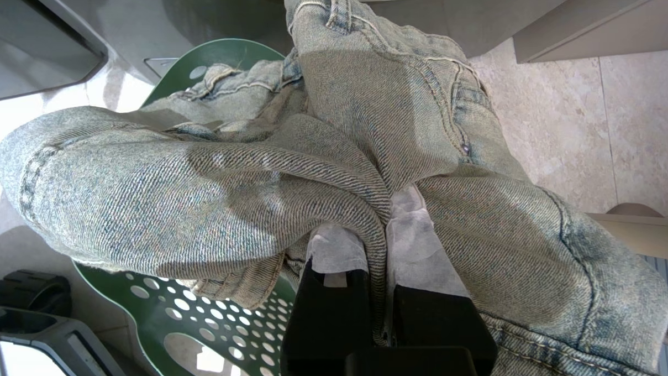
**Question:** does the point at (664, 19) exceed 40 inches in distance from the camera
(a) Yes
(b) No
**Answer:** (b)

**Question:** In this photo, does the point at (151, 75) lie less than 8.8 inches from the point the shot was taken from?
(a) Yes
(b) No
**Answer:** (b)

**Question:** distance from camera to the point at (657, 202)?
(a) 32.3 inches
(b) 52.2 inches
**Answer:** (a)

